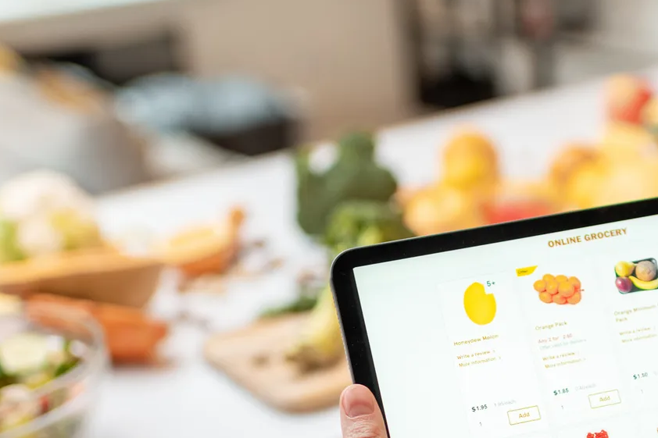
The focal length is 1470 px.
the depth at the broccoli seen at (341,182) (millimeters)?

1977 millimeters

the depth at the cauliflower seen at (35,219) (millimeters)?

1812 millimeters

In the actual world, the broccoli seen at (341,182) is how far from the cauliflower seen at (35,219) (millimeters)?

399 millimeters

